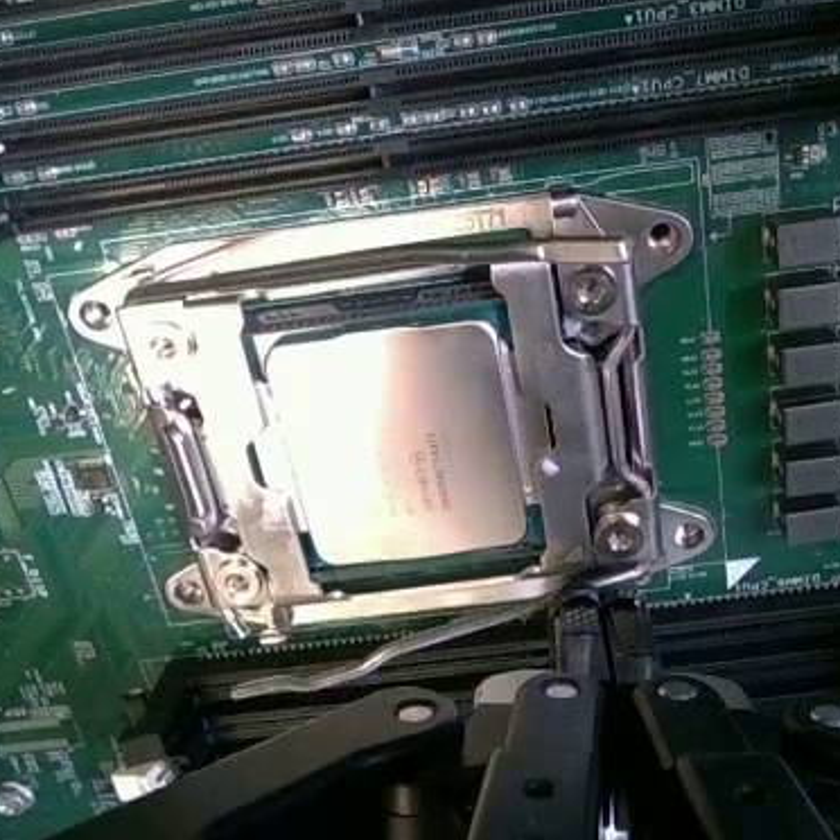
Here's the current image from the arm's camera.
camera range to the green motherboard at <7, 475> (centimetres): 16
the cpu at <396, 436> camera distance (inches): 6
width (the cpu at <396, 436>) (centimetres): 4
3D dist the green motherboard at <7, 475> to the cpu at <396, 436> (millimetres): 73
